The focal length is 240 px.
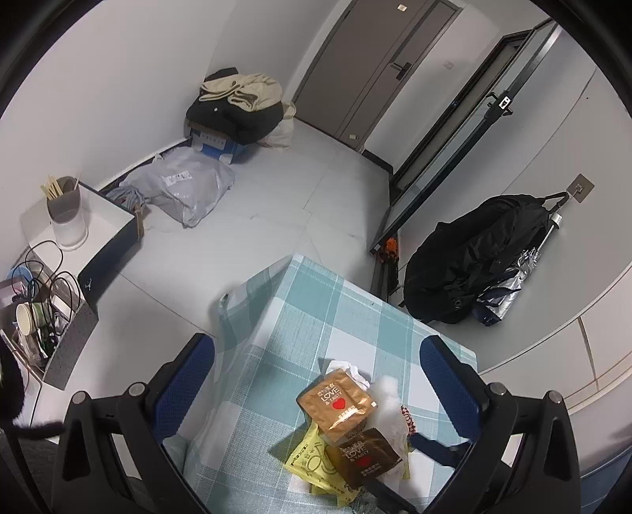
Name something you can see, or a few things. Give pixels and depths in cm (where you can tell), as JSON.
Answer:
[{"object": "yellow wrapper", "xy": [312, 463], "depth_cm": 18.1}, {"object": "black bag", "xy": [474, 252], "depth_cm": 47.2}, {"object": "dark brown pouch", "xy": [363, 455], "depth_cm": 18.5}, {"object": "grey parcel bag", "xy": [186, 185], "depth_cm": 73.5}, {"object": "cup", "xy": [67, 213]}, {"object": "light brown pouch", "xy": [336, 403], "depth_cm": 22.6}]

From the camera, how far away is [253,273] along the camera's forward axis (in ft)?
2.73

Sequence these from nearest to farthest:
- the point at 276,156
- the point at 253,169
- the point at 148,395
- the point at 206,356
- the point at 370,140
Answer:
the point at 148,395, the point at 206,356, the point at 253,169, the point at 276,156, the point at 370,140

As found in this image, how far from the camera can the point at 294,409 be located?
228 millimetres

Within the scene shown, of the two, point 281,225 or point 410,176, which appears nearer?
point 281,225

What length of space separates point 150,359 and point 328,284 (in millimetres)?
527

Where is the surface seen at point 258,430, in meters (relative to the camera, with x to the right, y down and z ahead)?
(-0.055, 0.158, 0.197)

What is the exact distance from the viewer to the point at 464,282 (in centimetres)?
51.0

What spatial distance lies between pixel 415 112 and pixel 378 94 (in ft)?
1.28

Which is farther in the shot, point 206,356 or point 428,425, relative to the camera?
point 428,425

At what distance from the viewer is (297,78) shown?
1.79 m

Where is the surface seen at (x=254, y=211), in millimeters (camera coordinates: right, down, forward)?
(-261, -251, 1018)

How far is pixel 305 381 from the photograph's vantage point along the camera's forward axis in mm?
253

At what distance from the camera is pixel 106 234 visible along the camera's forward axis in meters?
0.48

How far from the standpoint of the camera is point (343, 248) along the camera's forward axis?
1.16m

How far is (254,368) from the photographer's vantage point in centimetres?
23.6

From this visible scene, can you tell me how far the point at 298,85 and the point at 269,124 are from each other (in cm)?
139.9

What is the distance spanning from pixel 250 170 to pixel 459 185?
41.24 inches
